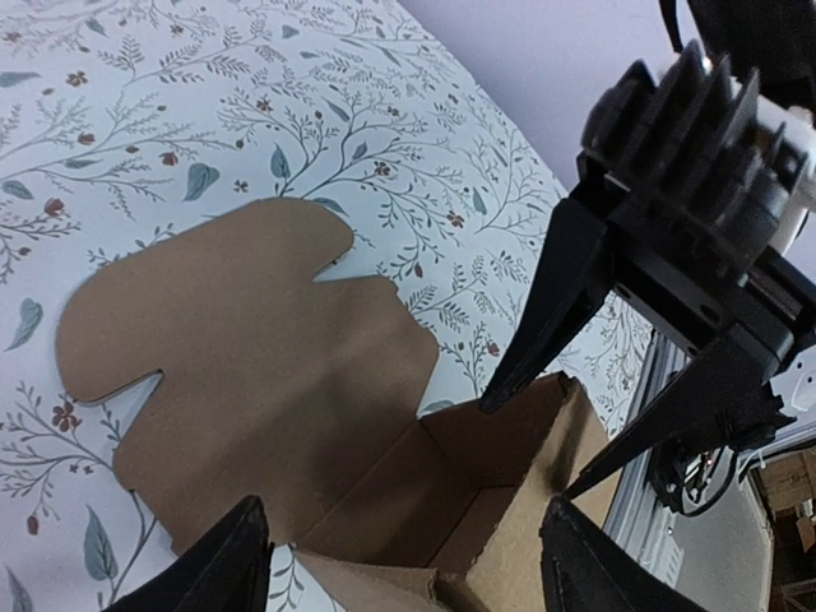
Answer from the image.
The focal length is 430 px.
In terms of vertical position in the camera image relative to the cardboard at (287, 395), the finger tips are further down.
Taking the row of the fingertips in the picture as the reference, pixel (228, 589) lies below it.
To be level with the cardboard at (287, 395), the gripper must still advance 11 cm.
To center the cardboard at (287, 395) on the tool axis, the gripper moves 6 cm to the left and 5 cm down.
